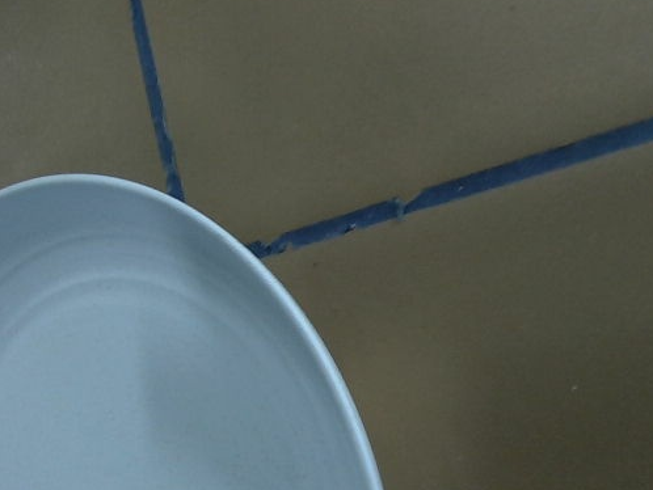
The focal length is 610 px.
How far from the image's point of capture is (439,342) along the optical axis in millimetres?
291

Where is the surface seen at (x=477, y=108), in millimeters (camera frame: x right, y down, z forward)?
(73, -66, 292)

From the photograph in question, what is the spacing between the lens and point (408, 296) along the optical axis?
298 millimetres

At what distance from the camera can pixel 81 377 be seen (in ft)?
0.67

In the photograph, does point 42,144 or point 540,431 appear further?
point 42,144

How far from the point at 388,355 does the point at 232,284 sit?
14.2 cm

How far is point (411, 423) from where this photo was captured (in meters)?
0.29

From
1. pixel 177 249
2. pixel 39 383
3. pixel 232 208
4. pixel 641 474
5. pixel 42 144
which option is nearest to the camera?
pixel 177 249

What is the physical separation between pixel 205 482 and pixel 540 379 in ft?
0.53

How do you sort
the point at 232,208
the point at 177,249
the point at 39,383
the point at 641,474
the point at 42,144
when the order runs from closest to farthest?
1. the point at 177,249
2. the point at 39,383
3. the point at 641,474
4. the point at 232,208
5. the point at 42,144

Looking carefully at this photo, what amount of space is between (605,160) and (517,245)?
0.05 meters

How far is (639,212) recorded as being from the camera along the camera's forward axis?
26.2cm

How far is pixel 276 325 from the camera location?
17.2 centimetres

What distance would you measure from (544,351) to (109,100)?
29.1cm

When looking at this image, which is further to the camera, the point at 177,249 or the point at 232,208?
the point at 232,208

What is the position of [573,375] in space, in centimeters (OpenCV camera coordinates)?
(11.0, 5.8, 26.8)

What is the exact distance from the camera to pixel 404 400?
296 millimetres

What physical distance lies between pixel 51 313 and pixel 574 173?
0.22 m

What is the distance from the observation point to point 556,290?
27.3 centimetres

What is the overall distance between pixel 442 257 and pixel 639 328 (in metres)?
0.09

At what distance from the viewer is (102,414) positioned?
0.20 meters

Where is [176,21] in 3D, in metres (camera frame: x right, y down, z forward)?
(-0.089, -0.132, 0.364)

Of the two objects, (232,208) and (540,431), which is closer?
(540,431)
